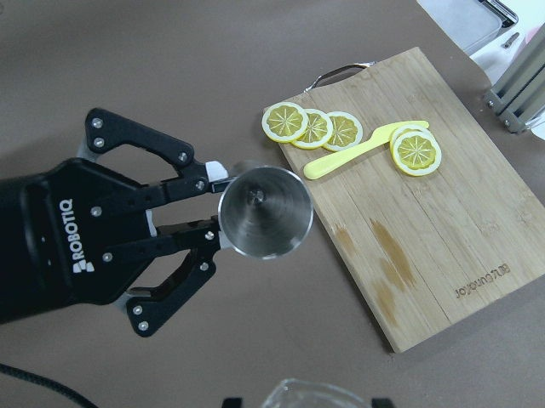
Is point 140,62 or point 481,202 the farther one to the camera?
point 140,62

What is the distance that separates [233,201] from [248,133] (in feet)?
0.943

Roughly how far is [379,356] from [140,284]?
0.889ft

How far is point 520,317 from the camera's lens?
1.400 ft

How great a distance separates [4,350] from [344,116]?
0.465 metres

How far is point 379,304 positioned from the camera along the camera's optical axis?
0.416 meters

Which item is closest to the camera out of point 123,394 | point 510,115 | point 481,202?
point 123,394

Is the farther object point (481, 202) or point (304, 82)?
point (304, 82)

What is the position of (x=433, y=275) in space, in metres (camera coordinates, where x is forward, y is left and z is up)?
(0.427, -0.174, -0.080)

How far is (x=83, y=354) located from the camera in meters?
0.413

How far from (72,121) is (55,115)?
2.6cm

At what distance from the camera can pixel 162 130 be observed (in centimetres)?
51.4

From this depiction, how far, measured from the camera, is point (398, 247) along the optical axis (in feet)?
1.438

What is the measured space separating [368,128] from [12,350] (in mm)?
474

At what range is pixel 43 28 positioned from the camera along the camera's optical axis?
0.579 meters

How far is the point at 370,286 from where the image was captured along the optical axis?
1.387ft

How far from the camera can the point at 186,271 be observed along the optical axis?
0.248 meters

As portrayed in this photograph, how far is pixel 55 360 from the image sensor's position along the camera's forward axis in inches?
16.15

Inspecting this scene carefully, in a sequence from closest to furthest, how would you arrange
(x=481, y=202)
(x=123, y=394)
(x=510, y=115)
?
(x=123, y=394), (x=481, y=202), (x=510, y=115)

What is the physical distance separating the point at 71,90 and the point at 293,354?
449 mm

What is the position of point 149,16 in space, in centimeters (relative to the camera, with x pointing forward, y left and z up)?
(58.7, 18.5, 27.9)

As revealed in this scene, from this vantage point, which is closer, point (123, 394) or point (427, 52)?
point (123, 394)

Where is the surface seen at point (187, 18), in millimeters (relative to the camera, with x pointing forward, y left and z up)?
(586, 128, 275)
